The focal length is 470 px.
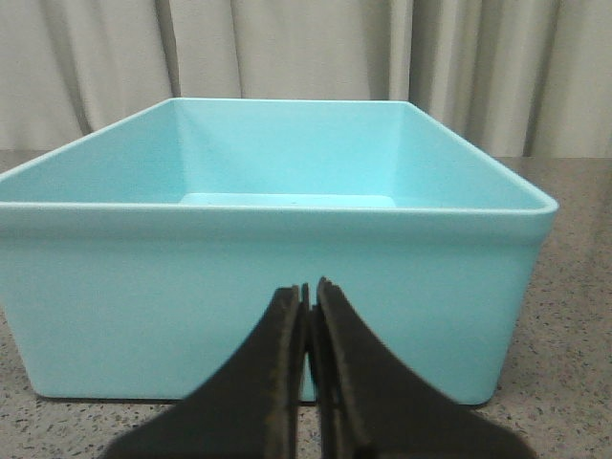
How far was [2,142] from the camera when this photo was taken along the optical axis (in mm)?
693

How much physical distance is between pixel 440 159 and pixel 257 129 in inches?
8.29

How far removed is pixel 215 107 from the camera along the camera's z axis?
1.544 feet

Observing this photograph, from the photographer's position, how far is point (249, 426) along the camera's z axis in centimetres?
6.0

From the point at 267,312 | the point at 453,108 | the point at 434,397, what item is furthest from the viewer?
the point at 453,108

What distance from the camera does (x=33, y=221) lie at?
0.181 meters

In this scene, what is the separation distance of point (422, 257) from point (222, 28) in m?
0.524

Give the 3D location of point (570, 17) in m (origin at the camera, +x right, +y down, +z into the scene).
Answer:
(0.355, -0.256, 0.636)

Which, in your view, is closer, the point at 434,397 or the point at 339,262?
the point at 434,397

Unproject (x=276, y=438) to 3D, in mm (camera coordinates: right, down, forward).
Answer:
(-4, 28, 58)

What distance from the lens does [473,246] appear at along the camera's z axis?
0.182 meters

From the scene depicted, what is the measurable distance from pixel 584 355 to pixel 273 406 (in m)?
0.254

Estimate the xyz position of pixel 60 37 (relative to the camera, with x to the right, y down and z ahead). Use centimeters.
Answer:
(-33.5, -23.2, 64.4)

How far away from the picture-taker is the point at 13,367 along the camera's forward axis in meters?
0.245

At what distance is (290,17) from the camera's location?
0.630 meters

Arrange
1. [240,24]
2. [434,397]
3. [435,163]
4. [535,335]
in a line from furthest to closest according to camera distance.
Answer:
1. [240,24]
2. [435,163]
3. [535,335]
4. [434,397]

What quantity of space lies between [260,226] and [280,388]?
0.369ft

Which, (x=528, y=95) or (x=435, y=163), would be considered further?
(x=528, y=95)

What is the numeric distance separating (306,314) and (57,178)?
19.9 cm

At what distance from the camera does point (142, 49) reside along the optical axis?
0.624 m

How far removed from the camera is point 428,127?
0.366 metres

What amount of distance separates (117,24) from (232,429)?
2.158 feet

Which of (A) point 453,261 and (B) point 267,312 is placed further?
(A) point 453,261
